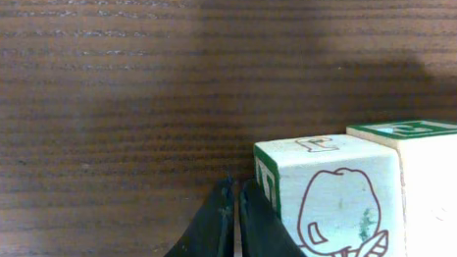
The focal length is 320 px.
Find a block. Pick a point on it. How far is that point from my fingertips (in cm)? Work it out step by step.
Where the fingertips would meet: pixel (235, 197), depth ≈ 9.5 cm
Block: pixel (327, 176), depth ≈ 7.7 cm
Ahead = object depth - fingertip depth = 7.7 - 9.5 = -1.8 cm
Right of the fingertips ≈ 2.2 cm
Down from the fingertips ≈ -1.1 cm
Total distance = √(ahead² + right² + down²) = √((-1.8)² + 2.2² + (-1.1)²) = 3.0 cm
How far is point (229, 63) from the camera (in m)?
0.099
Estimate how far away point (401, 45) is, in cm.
10.7
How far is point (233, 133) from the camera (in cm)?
9.9
